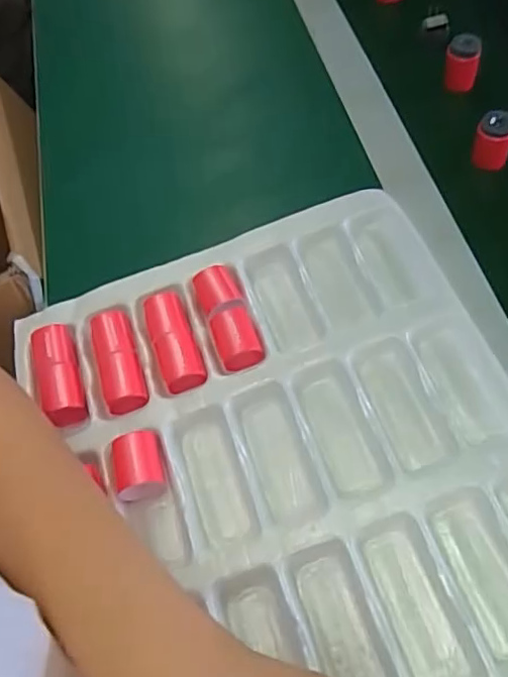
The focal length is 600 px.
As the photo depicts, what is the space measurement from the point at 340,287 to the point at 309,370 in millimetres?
72

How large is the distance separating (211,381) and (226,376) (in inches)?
0.44

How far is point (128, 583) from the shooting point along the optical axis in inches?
11.54

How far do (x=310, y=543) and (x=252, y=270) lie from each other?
20.6cm

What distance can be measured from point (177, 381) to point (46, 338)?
10.5 centimetres

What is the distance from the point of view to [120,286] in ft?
1.541

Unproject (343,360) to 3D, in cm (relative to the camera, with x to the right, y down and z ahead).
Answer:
(6.1, 1.3, 41.4)

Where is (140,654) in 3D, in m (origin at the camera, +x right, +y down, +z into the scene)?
(-0.051, 0.141, 0.280)

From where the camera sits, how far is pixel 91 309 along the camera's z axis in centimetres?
46.5

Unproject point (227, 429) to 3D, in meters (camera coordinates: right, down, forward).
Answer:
(-0.018, 0.059, 0.406)

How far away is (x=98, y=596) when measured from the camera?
0.946 feet

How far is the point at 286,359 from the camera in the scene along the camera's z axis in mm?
428

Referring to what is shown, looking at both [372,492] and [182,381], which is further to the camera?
[182,381]

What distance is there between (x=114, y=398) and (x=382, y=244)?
0.228 m

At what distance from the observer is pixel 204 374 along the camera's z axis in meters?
0.423

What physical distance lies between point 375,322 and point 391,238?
76 mm

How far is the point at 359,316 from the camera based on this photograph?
0.432 meters

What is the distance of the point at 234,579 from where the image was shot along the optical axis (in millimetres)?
364

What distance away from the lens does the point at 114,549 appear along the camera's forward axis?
0.984 feet
